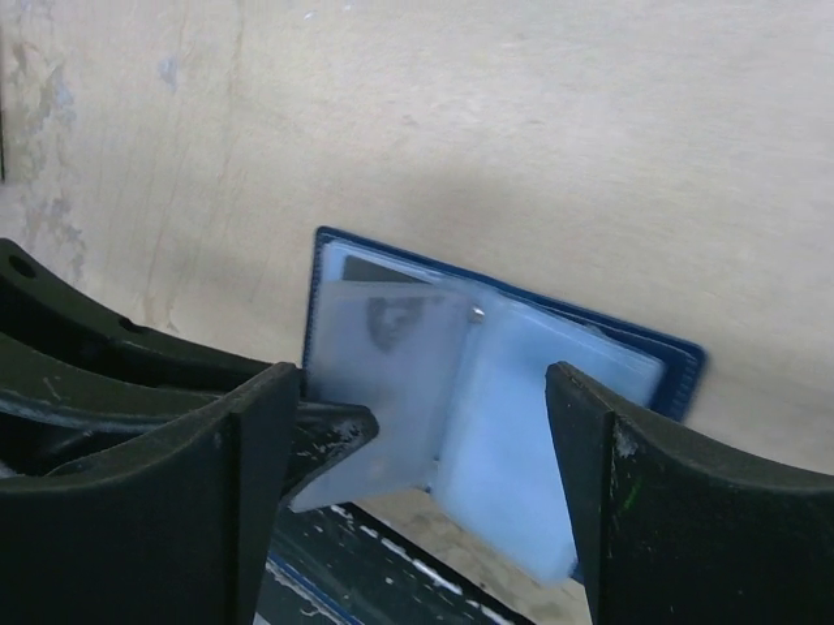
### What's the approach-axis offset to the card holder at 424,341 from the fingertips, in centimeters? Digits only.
2.9

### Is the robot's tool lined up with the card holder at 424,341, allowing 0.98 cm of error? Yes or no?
no

